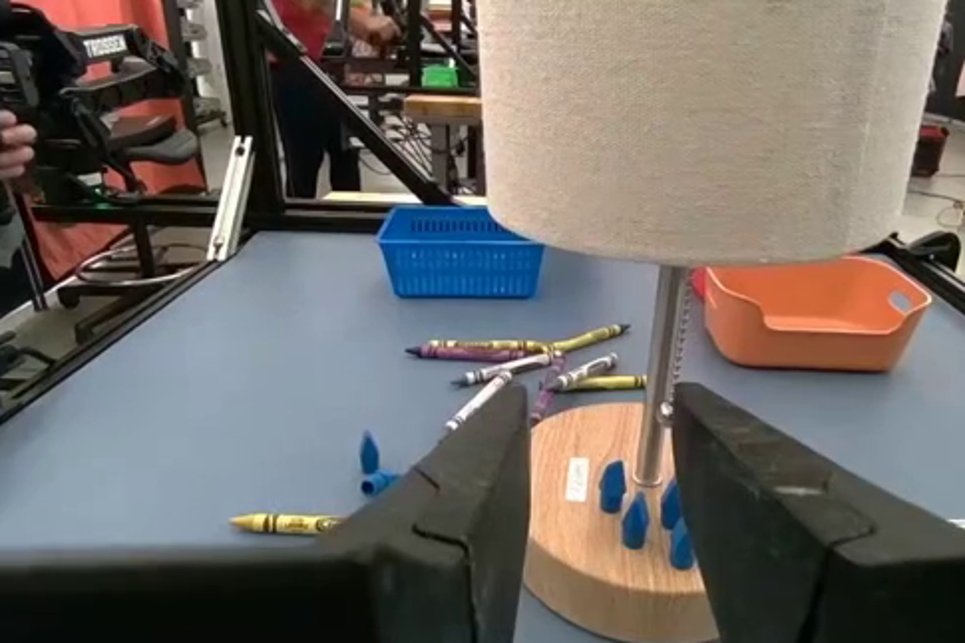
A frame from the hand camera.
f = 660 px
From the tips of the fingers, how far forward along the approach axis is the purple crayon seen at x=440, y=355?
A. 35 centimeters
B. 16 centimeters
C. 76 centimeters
A.

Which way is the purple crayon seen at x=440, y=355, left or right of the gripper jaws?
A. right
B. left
B.

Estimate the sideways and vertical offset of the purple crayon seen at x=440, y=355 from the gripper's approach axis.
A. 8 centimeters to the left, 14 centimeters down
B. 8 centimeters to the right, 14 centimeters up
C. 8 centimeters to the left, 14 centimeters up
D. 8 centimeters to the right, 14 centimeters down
A.

